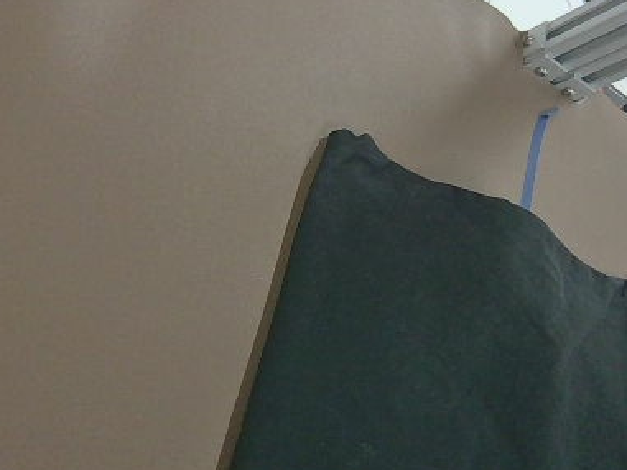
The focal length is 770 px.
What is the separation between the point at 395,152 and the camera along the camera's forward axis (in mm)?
494

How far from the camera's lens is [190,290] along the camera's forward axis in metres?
0.405

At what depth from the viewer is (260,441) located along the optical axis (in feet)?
1.335

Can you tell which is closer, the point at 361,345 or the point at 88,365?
the point at 88,365

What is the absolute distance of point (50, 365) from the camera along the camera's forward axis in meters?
0.364

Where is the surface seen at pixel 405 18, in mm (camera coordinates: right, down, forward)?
(64, -151, 521)

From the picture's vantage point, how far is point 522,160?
0.557 metres

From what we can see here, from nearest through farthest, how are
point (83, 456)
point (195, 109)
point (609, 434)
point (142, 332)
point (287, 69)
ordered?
point (83, 456) < point (142, 332) < point (195, 109) < point (287, 69) < point (609, 434)

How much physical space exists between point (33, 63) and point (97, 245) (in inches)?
3.73

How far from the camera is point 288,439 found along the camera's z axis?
41.5cm

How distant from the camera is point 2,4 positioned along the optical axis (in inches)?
15.03

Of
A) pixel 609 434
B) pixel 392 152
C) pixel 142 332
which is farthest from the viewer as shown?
pixel 609 434

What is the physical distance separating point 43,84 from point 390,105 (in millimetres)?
215

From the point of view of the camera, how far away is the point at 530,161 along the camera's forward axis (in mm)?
561

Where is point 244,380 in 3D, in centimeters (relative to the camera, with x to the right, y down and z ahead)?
(-3.5, 7.5, 41.1)

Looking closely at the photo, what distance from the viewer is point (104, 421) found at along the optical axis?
14.62 inches

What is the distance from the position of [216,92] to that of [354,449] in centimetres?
21.4

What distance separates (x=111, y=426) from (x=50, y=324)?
0.055m

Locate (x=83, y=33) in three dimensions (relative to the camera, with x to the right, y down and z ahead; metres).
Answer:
(-0.117, -0.103, 0.400)

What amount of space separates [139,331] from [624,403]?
14.27 inches

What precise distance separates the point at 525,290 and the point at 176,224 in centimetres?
25.2

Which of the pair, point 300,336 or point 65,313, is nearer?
point 65,313

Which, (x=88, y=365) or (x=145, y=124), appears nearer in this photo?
(x=88, y=365)
